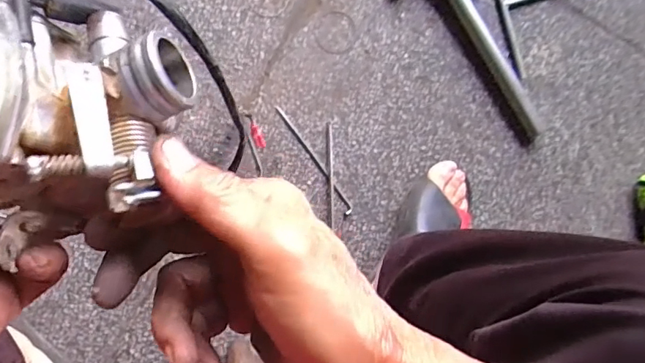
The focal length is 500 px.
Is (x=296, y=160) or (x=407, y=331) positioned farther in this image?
(x=296, y=160)

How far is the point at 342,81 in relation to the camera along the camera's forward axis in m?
0.651

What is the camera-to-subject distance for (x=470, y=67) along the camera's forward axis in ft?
2.244

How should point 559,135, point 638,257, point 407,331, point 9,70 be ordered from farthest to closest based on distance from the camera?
point 559,135, point 638,257, point 407,331, point 9,70

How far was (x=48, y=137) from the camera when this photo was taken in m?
0.171

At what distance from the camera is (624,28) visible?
0.723m

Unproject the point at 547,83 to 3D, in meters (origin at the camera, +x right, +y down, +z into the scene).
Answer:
(0.302, -0.131, 0.706)

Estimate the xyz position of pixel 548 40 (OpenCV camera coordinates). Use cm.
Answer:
(30.2, -18.9, 70.6)

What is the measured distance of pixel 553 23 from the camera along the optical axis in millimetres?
707

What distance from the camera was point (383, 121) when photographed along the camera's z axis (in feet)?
2.177

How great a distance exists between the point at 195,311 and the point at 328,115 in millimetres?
467

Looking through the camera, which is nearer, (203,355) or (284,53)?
(203,355)

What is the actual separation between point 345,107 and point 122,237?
1.595 ft

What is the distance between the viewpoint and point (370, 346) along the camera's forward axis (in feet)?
0.536

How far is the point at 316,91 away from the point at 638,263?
43.5cm

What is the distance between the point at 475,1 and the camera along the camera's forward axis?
0.684 metres

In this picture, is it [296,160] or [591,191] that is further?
[591,191]

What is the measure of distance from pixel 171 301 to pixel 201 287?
1.7 cm

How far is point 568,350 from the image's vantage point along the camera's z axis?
10.02 inches

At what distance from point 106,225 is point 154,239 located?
0.022 metres

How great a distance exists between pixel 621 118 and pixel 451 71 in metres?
0.253

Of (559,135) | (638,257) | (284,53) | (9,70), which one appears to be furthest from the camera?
(559,135)

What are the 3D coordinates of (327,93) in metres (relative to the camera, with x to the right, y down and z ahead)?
(0.005, -0.113, 0.648)
